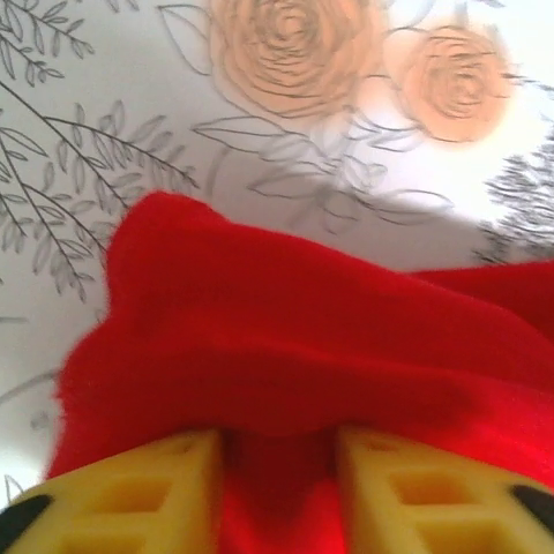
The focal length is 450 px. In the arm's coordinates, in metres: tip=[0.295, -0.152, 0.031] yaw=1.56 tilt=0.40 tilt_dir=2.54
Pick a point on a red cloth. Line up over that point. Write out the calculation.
Red cloth: pixel (279, 335)
Going straight down, the gripper lands at: (280, 442)
Gap right in the picture ≈ 0.001 m
Gap up in the picture ≈ 0.023 m
Picture right, in the arm's axes = (cos(yaw), sin(yaw)) = (cos(1.56), sin(1.56)) = (0.011, 1.000)
Picture up, in the arm's axes = (-sin(yaw), cos(yaw)) = (-1.000, 0.011)
Move = gap right × picture right + gap up × picture up = 0.001 × (0.011, 1.000) + 0.023 × (-1.000, 0.011) = (-0.023, 0.001) m
New position = tip + move = (0.295, -0.152) + (-0.023, 0.001) = (0.272, -0.151) m
Distance to move = √((-0.023)² + 0.001²) = 0.023 m
Lined up before moving (within 0.02 m)? 0.023 ≥ 0.02, so no
